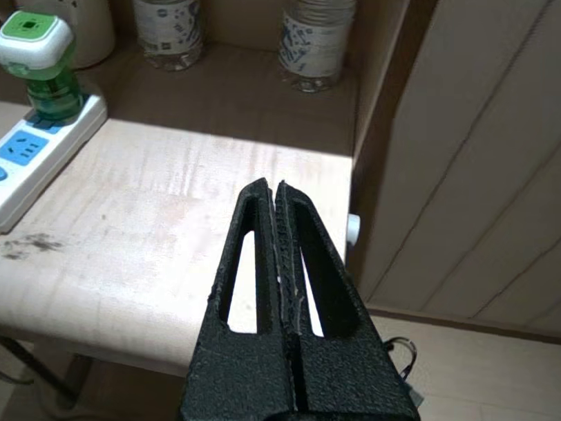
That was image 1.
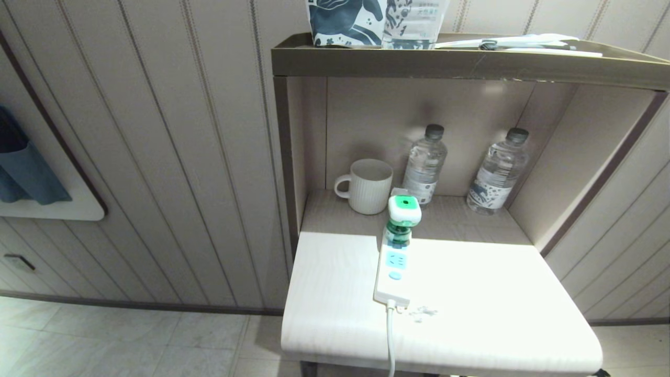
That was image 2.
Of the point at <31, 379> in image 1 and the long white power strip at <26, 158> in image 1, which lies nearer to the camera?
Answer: long white power strip at <26, 158> in image 1
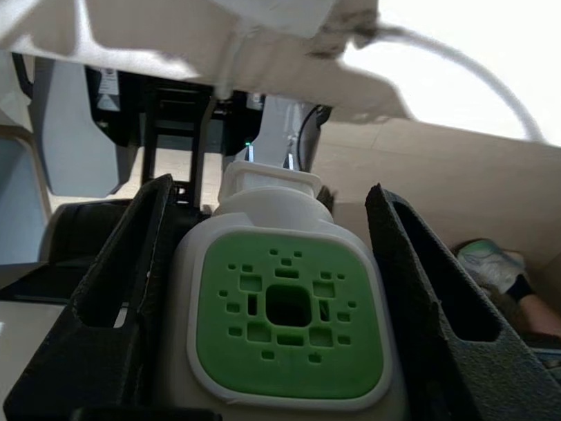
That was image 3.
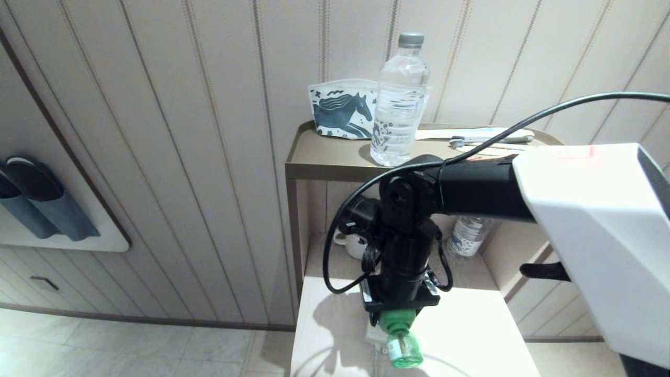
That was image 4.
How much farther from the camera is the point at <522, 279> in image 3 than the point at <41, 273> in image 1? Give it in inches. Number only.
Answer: 51.1
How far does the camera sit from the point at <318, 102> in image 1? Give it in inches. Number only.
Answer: 18.5
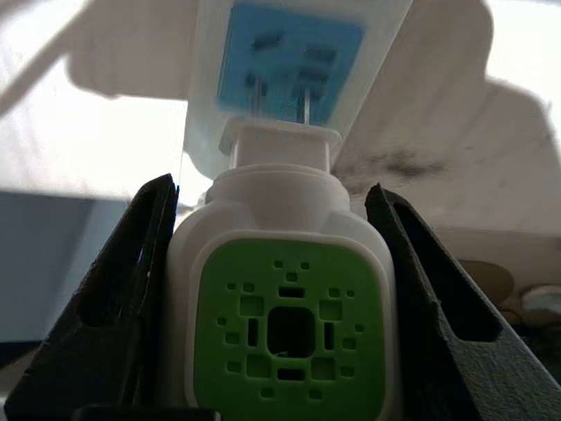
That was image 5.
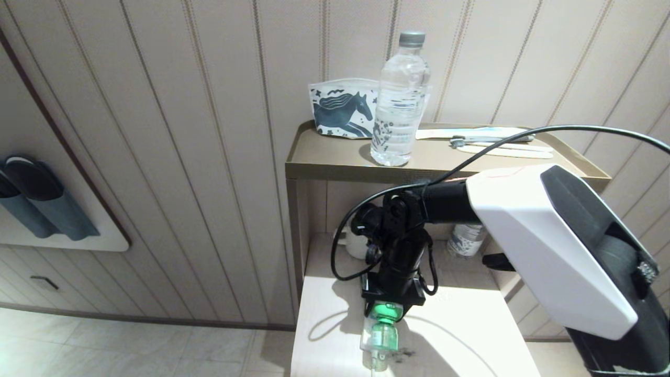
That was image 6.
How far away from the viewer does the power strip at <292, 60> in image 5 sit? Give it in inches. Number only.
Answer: 5.1
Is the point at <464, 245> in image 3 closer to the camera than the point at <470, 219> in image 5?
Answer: No.
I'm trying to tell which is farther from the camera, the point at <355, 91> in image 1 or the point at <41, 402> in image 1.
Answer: point at <41, 402> in image 1
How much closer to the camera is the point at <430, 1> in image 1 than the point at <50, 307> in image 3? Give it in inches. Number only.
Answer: 3.1
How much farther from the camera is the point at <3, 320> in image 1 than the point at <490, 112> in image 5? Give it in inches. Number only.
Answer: 6.3
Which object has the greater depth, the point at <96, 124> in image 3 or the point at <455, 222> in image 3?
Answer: point at <455, 222> in image 3
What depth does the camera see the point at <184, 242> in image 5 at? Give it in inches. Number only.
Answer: 3.4
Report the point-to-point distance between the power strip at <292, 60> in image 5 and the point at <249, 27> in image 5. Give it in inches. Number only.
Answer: 0.6
